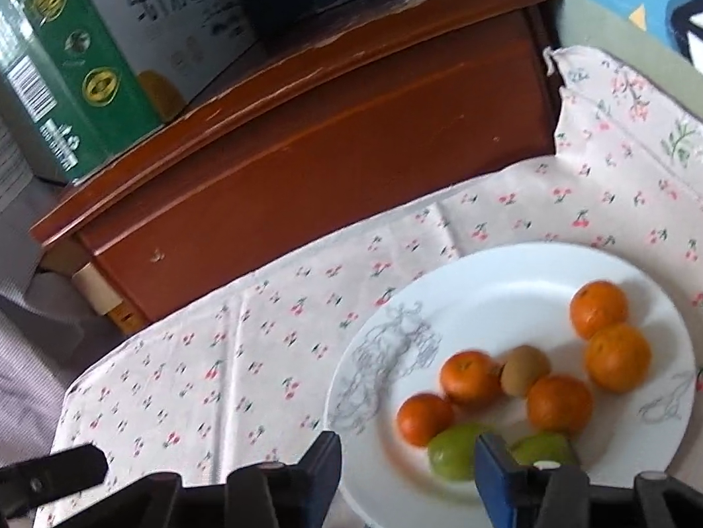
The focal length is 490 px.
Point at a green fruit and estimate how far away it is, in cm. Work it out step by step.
Pixel: (449, 451)
Opposite edges: (444, 478), (465, 423)
Size in the image = √((465 − 444)² + (478 − 423)²) = 59 px
Physical size ≈ 2.8 cm
Depth = focal length × physical size / size in the image = 490 × 2.8 / 59 = 23.3 cm
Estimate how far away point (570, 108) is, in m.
0.34
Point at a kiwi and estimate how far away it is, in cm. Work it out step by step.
Pixel: (527, 364)
Opposite edges: (502, 387), (541, 350)
Size in the image = √((541 − 502)² + (387 − 350)²) = 54 px
Physical size ≈ 2.7 cm
Depth = focal length × physical size / size in the image = 490 × 2.7 / 54 = 24.5 cm
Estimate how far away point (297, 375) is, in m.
0.34
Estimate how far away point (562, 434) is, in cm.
21.2
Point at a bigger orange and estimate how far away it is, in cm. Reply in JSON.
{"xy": [600, 305], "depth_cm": 23.8}
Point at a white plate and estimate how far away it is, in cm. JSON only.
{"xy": [497, 299], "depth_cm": 30.7}
